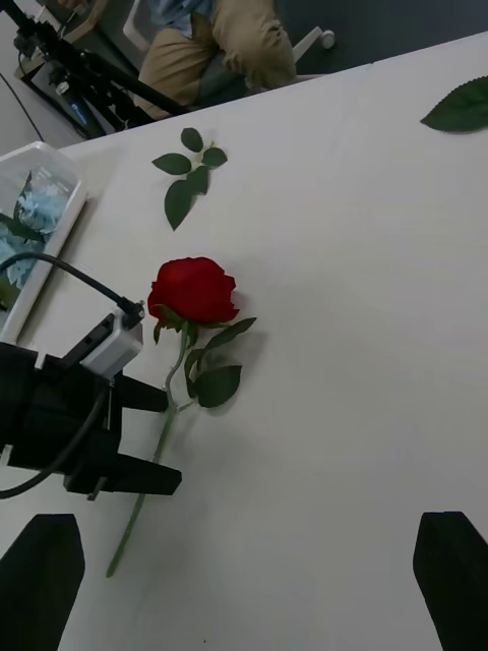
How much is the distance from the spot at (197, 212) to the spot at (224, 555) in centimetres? 39.7 centimetres
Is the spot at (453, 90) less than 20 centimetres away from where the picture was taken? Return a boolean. False
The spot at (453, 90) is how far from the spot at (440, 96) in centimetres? 2.4 centimetres
